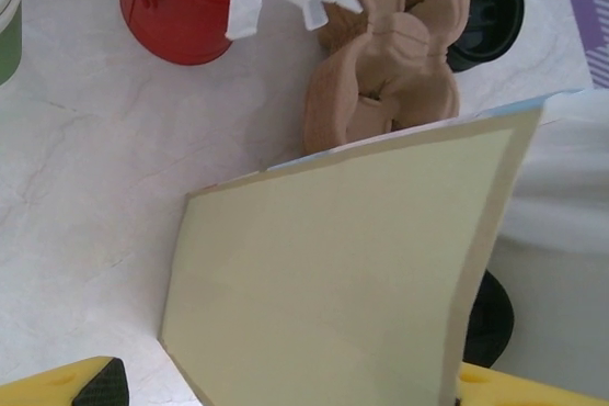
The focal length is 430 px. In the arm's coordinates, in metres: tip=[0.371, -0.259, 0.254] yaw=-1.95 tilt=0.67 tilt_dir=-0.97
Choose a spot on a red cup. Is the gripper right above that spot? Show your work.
Red cup: pixel (173, 6)
Where the gripper would land: (129, 292)
Gap right in the picture ≈ 0.011 m
Gap up in the picture ≈ 0.169 m
Picture right, in the arm's axes = (cos(yaw), sin(yaw)) = (cos(-1.95), sin(-1.95)) = (-0.370, -0.929)
Picture up, in the arm's axes = (-sin(yaw), cos(yaw)) = (0.929, -0.370)
Move = gap right * picture right + gap up * picture up = 0.011 * (-0.370, -0.929) + 0.169 * (0.929, -0.370) = (0.153, -0.073) m
New position = tip + move = (0.371, -0.259) + (0.153, -0.073) = (0.524, -0.332) m
Distance to move = sqrt(0.153^2 + (-0.073)^2) = 0.170 m
Lined up (within 0.02 m)? 0.170 >= 0.02, so no
